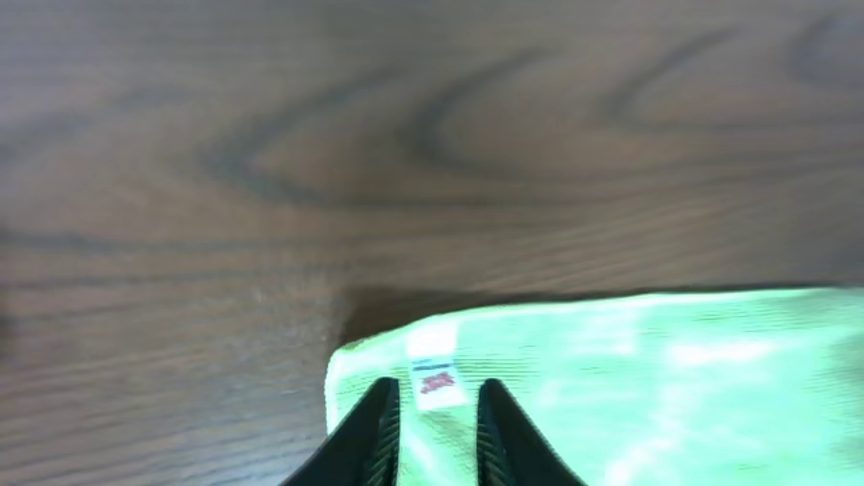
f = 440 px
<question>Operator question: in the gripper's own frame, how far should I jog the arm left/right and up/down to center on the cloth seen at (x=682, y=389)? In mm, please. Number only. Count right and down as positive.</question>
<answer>[+124, +90]</answer>
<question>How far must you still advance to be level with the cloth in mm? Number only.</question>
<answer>94</answer>
